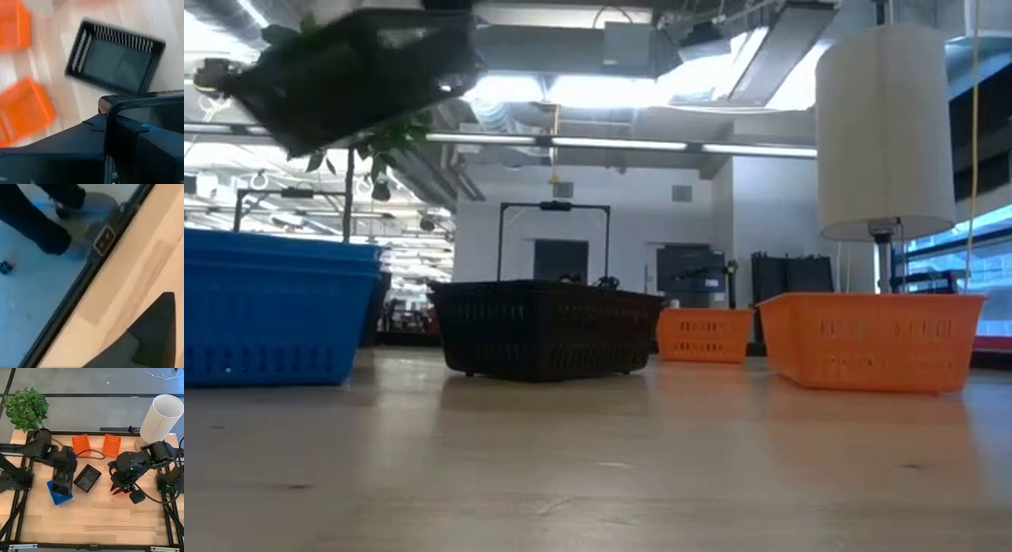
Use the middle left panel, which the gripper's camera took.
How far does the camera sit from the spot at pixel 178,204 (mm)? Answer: 504
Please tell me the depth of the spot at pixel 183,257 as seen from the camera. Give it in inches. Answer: 18.7
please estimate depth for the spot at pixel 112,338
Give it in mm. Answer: 478
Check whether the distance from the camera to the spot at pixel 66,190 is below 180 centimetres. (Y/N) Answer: Y
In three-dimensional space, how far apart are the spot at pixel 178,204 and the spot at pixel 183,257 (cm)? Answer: 10.4
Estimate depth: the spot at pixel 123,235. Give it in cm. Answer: 52.2
